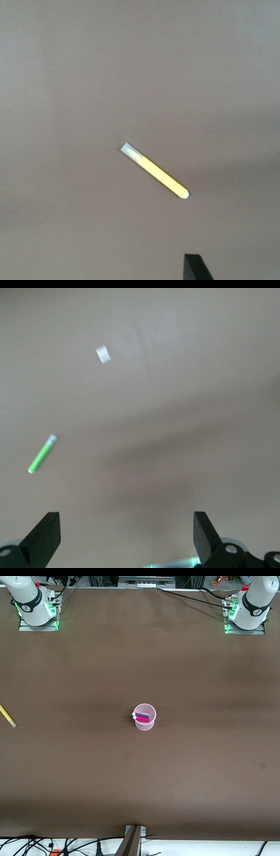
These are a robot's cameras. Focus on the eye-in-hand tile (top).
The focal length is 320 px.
The real-world distance between the yellow pen @ column 155, row 171 and the point at column 140, row 226 is approximately 10.2 cm.
The yellow pen @ column 155, row 171 sits 51.2 cm from the camera.
The distance from the camera to the point at column 39, row 19 comes out to 47.1 cm.
The depth at the point at column 37, row 202 is 52.6 cm.
Going straight from the point at column 38, row 90 to the point at column 29, row 83 covers 1.8 cm.
